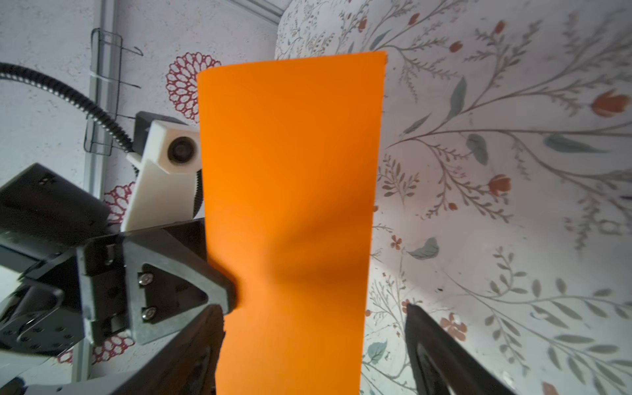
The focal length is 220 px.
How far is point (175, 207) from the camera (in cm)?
18.0
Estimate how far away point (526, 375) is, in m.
0.118
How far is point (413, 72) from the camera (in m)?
0.201
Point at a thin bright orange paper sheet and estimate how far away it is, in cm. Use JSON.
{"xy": [290, 117], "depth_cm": 9.5}
